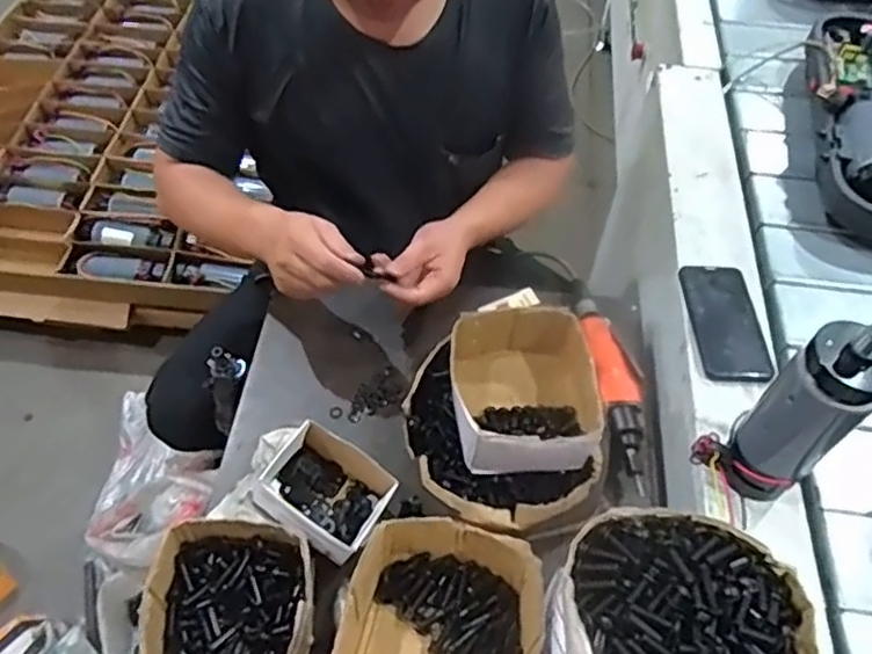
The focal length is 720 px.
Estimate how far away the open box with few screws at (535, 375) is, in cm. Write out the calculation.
Edges: (526, 307), (526, 472)
Actual size across the view ≈ 17.1 cm
Size in pixels = 472 - 307 = 165 px
Distance = focal length × actual size / size in pixels = 720 × 17.1 / 165 = 74.6 cm
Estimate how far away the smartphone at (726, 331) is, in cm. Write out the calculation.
Edges: (710, 266), (742, 382)
Actual size across the view ≈ 14.0 cm
Size in pixels = √((742 - 710)² + (382 - 266)²) = 120 px
Distance = focal length × actual size / size in pixels = 720 × 14.0 / 120 = 84.0 cm
